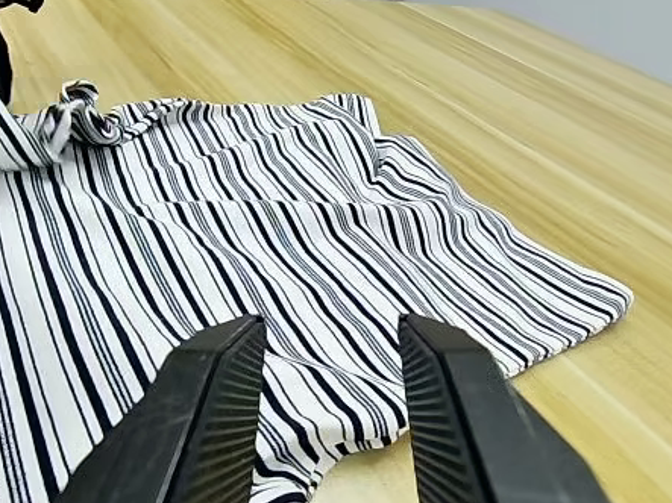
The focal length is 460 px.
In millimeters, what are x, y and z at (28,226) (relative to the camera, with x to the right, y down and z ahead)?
(-147, -11, 224)

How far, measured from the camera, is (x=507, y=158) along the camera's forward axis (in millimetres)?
427

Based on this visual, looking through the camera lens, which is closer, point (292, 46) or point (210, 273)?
point (210, 273)

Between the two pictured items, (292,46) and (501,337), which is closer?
(501,337)

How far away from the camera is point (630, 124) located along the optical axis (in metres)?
0.587

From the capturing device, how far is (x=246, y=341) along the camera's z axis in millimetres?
85

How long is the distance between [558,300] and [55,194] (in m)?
0.277

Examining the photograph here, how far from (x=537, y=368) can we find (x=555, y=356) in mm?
17

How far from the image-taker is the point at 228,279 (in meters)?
0.220

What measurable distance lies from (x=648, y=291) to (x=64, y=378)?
12.92 inches

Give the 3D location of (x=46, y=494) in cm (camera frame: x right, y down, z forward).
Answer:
(-8.7, 7.3, 13.3)

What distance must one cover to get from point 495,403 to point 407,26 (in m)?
0.788

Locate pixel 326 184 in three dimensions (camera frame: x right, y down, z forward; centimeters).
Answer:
(-0.6, -4.3, 30.3)

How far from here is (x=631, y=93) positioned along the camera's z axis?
72.9 centimetres

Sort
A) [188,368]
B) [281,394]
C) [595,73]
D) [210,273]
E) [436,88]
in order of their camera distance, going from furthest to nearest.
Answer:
[595,73]
[436,88]
[210,273]
[281,394]
[188,368]

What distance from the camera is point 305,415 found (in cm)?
16.0

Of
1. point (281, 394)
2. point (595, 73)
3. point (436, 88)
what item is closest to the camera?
point (281, 394)

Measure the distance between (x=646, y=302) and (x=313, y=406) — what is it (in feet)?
0.780

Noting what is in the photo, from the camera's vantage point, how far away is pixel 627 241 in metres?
0.343

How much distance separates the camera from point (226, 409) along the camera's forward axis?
0.070 m

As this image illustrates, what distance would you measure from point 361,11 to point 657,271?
627 mm

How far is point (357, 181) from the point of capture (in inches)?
12.91
